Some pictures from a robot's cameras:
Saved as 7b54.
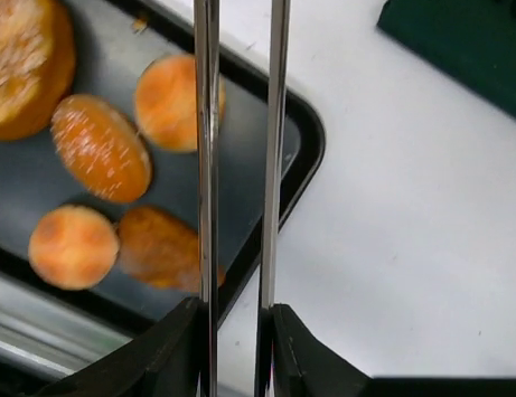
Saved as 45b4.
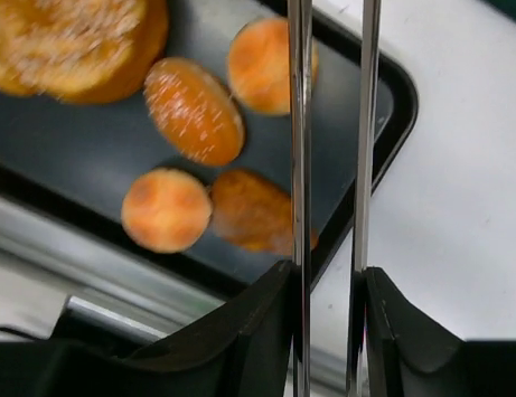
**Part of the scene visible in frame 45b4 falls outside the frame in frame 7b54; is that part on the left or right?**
left

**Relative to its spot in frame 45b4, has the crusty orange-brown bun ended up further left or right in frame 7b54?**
left

